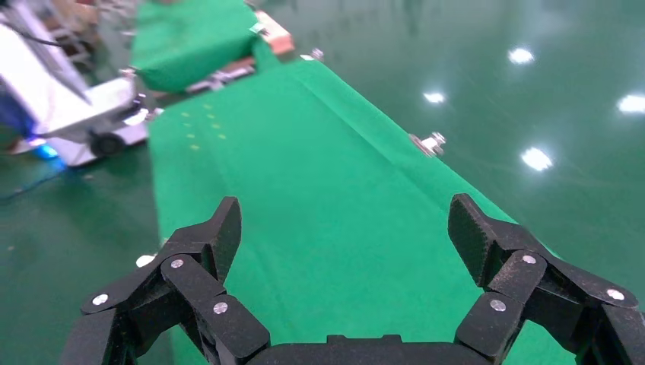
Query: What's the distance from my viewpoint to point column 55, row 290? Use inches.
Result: 54.3 in
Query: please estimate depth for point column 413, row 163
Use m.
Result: 0.659 m
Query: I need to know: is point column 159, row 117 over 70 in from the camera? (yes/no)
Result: No
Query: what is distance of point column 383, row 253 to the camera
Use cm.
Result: 54.1 cm
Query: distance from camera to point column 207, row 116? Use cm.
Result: 94.9 cm
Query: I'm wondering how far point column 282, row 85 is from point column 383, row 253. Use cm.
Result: 64.7 cm
